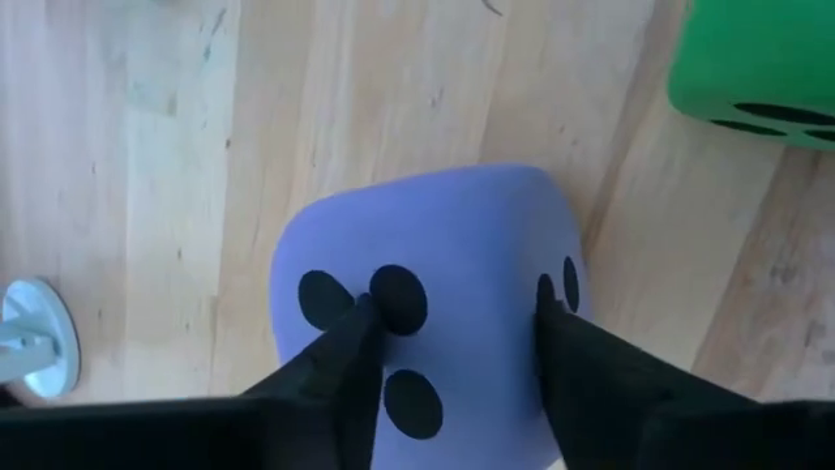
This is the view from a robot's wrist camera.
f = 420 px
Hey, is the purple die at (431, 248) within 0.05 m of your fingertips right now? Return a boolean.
True
